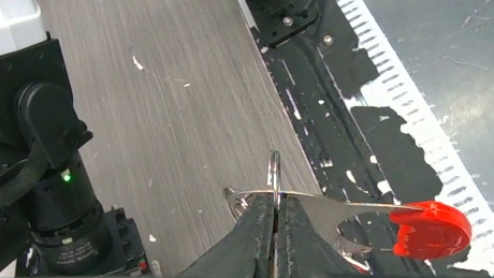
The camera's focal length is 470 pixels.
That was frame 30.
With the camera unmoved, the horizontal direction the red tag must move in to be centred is left.
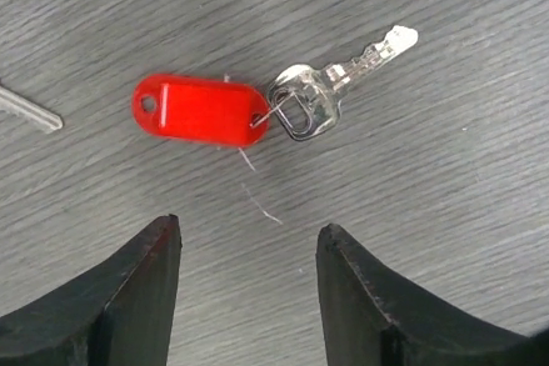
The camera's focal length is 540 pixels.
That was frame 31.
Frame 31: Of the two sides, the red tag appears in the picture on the left.
